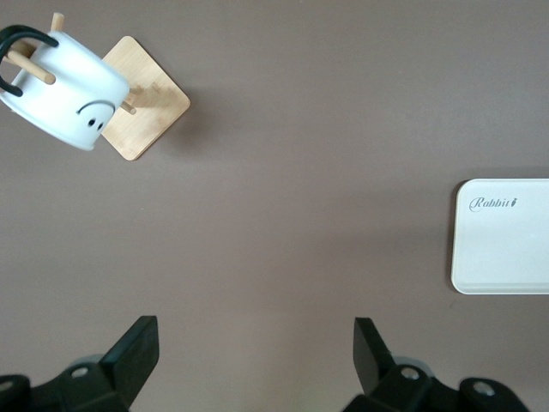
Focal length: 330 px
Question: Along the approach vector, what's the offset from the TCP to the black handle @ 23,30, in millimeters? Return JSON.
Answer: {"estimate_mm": 143}

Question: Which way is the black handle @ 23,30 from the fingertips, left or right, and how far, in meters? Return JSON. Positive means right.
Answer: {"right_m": -0.212}

